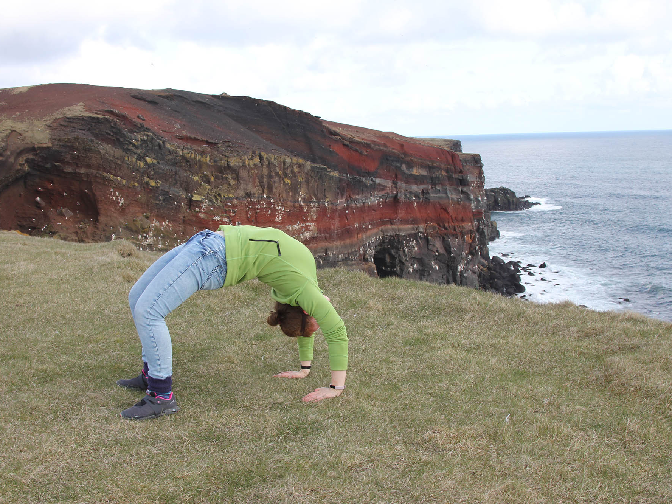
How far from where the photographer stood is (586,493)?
412cm

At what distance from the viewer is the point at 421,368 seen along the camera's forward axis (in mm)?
6759

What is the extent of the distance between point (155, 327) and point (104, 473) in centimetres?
120

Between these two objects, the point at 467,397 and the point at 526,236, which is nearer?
the point at 467,397

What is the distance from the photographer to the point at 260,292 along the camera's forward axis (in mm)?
10359

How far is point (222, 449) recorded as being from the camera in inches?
175

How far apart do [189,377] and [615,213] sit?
222 ft

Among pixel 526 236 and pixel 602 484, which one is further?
pixel 526 236

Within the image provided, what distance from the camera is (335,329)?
4.82 meters

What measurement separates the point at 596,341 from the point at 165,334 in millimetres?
6527

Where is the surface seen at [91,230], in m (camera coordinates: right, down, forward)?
(-9.19, -0.80, 19.13)

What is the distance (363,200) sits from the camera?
97.4ft

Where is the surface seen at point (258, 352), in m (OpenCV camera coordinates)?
(-1.09, 1.41, 7.16)

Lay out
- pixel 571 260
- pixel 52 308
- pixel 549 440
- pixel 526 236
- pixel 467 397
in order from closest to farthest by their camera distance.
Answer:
pixel 549 440, pixel 467 397, pixel 52 308, pixel 571 260, pixel 526 236

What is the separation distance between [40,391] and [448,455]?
4.24m

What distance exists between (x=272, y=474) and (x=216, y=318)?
477 cm

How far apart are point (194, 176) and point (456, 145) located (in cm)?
2778

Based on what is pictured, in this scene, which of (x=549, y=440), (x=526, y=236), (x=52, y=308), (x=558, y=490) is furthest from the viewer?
(x=526, y=236)

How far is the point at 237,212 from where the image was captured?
2330 cm

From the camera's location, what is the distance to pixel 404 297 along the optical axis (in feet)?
33.9

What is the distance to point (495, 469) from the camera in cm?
436

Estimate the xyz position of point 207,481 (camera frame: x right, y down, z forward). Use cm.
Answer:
(-100, 178, 396)
